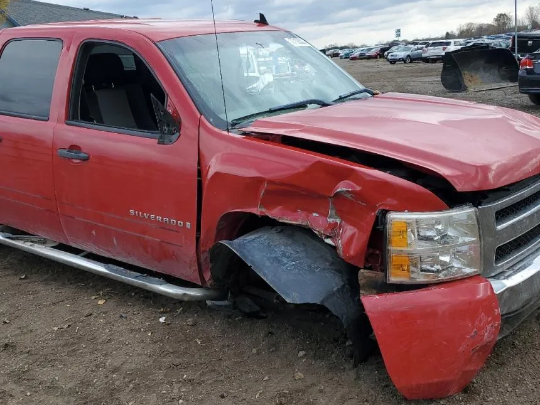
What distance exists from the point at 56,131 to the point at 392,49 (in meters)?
51.1

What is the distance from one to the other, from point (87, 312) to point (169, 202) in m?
1.12

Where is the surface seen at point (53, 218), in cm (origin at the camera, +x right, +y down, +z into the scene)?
(-146, 11, 431)

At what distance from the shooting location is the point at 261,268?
122 inches

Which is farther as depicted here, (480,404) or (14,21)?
(14,21)

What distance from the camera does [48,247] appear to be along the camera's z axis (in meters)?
4.69

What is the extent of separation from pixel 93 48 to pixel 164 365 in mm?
2052

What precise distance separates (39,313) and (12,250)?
1.54 meters

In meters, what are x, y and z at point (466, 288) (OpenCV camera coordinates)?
(0.83, 0.36, 2.80)

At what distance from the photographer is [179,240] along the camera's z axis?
361 centimetres

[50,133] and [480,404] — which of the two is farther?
[50,133]

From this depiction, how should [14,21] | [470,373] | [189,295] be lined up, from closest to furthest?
[470,373] → [189,295] → [14,21]

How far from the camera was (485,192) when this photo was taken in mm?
2918

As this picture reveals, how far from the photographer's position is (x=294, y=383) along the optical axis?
10.6ft

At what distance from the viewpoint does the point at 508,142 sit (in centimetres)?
317

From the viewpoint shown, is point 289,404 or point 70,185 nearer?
point 289,404

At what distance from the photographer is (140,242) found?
3819 millimetres

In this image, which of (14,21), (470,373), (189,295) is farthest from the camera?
(14,21)

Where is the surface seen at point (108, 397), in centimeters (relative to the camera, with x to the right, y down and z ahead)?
(-81, 98, 321)

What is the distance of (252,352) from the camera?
354 centimetres

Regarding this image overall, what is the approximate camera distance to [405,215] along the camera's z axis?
2.78 m

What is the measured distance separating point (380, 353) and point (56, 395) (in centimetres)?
167

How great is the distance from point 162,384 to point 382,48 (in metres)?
62.9
